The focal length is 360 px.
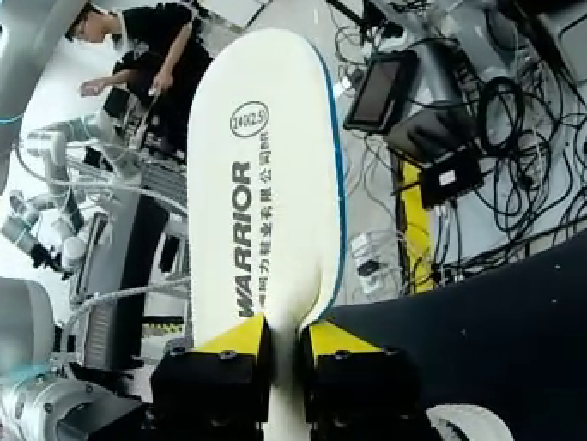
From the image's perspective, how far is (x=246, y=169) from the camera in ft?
0.401

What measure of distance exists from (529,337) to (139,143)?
2.098 m

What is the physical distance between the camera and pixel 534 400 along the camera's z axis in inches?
5.88

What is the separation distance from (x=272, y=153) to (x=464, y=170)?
38.24 inches

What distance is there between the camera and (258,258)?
11.8 centimetres

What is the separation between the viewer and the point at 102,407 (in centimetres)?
21.2

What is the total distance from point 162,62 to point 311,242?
1991 millimetres

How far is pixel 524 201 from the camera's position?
79.5cm

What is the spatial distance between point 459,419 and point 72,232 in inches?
58.94

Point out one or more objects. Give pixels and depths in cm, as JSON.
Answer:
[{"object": "white insole", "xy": [260, 181], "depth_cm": 11.9}]

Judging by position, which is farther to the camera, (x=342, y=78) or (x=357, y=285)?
(x=342, y=78)

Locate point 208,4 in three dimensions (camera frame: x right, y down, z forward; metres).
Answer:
(-0.907, -2.283, 3.290)

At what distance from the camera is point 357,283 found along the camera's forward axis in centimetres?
130.6

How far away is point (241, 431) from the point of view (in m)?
0.068

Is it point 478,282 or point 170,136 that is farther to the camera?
point 170,136

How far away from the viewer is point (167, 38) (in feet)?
5.700

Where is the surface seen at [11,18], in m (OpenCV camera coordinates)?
(-0.316, -0.216, 0.263)

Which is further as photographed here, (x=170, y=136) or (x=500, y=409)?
(x=170, y=136)
